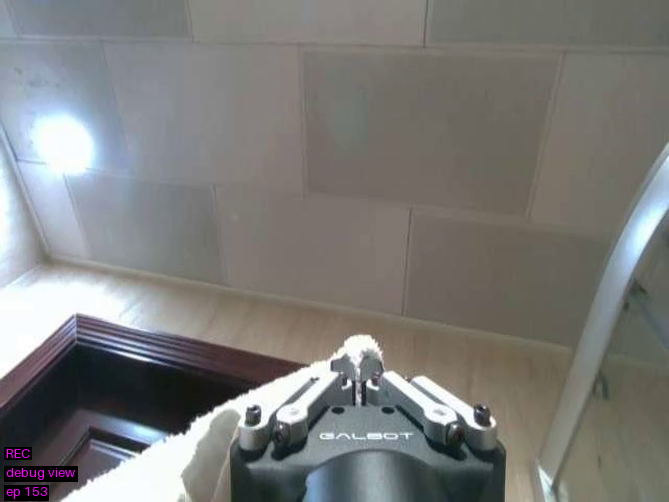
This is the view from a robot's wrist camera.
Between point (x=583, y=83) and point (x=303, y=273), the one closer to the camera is point (x=583, y=83).
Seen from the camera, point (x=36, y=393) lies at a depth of 89.3 cm.
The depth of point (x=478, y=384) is 90.7 cm.
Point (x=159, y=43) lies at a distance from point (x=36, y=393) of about 78.5 cm.
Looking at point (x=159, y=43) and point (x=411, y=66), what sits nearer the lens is point (x=411, y=66).
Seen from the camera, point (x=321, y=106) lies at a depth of 88.7 cm.
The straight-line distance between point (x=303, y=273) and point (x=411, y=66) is 55.9 cm.
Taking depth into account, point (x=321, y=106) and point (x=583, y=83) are 60.5 cm apart.
